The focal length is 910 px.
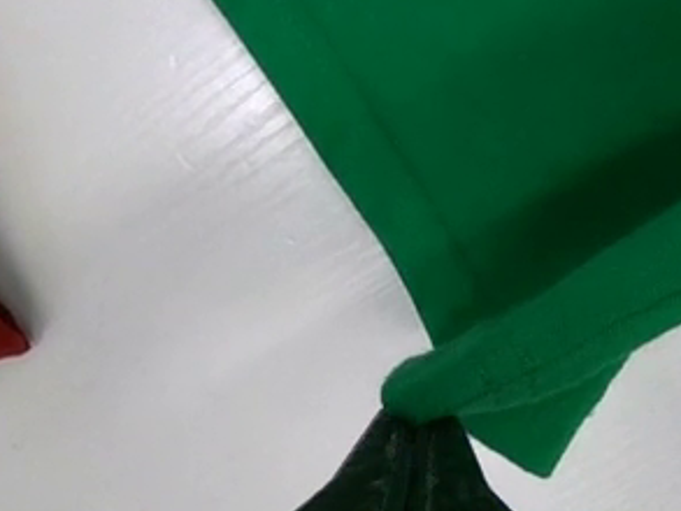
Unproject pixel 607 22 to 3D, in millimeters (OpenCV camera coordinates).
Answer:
(65, -57, 218)

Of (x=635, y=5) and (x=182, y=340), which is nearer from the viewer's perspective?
(x=635, y=5)

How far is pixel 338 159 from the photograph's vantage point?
256 millimetres

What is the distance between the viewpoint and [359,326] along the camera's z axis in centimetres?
27.3

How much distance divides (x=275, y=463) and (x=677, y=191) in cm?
15.3

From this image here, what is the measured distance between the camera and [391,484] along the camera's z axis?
0.336ft

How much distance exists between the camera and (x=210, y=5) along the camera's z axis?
25.3 centimetres

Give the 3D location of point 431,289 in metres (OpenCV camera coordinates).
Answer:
(0.026, 0.010, 0.255)

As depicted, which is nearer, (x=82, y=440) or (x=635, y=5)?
(x=635, y=5)

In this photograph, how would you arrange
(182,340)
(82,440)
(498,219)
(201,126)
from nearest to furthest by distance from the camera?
(498,219) → (201,126) → (182,340) → (82,440)

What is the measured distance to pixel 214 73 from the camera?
25.9cm

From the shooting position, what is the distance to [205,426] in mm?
296

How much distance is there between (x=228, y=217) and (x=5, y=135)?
0.07m

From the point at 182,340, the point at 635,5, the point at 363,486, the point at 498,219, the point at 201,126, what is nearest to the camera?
the point at 363,486

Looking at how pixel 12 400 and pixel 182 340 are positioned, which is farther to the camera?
pixel 12 400

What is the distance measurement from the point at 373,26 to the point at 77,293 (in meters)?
0.12

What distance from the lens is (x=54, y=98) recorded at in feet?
0.89

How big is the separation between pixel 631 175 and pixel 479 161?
0.130 feet

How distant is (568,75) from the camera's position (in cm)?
22.5

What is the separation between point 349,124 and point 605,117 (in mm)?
69

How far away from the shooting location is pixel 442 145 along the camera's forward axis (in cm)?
24.3

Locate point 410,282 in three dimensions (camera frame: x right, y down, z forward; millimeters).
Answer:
(20, 8, 260)
